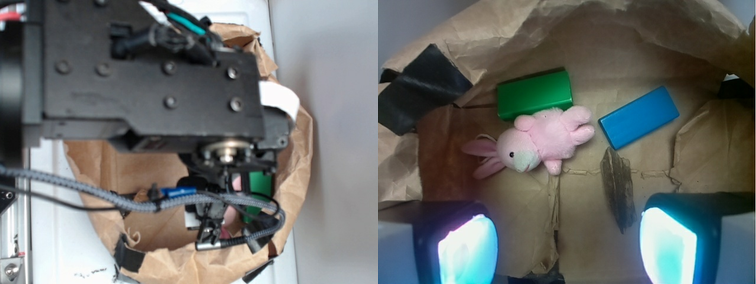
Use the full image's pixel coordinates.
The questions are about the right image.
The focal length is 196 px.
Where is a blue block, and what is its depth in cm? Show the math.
Pixel: (638, 117)
Edges: (605, 135), (672, 100)
Apparent size = sqrt((672 - 605)**2 + (135 - 100)**2) = 76 px
Physical size ~ 6.3 cm
Distance = focal length * physical size / apparent size = 196 * 6.3 / 76 = 16.2 cm
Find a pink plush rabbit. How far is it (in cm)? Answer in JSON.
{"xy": [534, 142], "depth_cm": 14.8}
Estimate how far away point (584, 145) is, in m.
0.178
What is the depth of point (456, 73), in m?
0.083
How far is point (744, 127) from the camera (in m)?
0.150
